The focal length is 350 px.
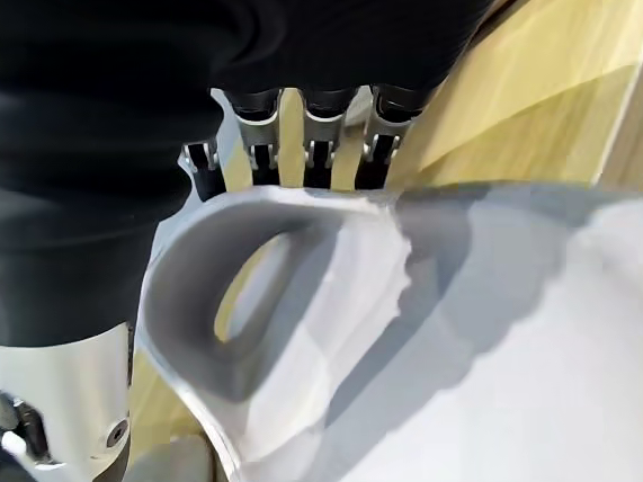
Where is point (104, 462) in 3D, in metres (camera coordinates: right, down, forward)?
(-0.053, 0.054, 0.080)

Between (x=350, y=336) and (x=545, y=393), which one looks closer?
(x=545, y=393)

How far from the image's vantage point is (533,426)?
0.095 meters

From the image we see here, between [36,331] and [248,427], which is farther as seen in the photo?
[248,427]

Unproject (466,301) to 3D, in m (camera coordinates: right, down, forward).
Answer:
(0.044, 0.018, 0.110)

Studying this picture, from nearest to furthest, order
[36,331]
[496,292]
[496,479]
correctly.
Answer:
[36,331] → [496,479] → [496,292]

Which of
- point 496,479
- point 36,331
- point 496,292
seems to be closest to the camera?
point 36,331

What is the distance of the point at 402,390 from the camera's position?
0.356 ft

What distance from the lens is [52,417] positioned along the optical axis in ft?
0.224

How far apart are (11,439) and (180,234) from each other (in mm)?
67

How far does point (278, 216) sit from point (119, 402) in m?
0.073

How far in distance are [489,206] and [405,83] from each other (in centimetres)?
4.8

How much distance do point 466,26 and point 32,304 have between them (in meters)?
0.094

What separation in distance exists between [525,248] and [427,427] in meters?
0.061

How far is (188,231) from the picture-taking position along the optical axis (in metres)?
0.116

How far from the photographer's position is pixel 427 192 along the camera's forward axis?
0.117m

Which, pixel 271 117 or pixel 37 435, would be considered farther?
pixel 271 117

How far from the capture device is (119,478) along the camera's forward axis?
0.090 meters

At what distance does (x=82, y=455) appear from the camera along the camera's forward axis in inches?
2.97

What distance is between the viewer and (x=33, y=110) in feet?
0.145

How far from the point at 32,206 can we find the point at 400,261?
0.098m

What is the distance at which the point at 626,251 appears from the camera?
0.330ft

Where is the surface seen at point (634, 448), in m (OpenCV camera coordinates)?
(0.072, 0.048, 0.083)
